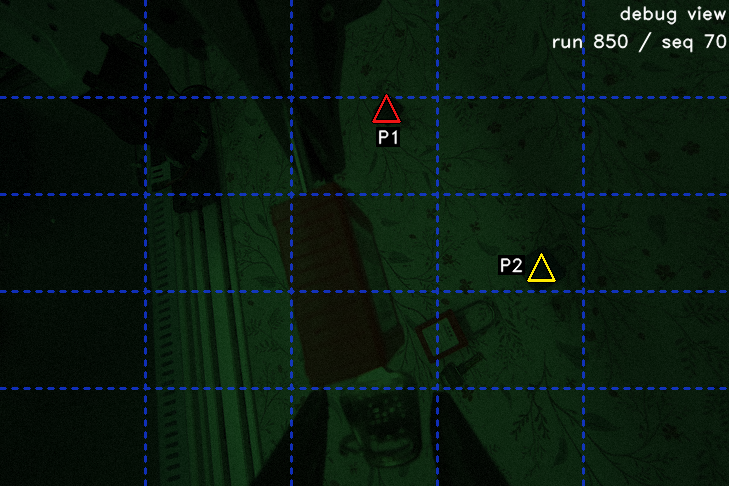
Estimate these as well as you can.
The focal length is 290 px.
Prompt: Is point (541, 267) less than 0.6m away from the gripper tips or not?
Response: yes

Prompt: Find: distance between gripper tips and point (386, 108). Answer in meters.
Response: 0.374

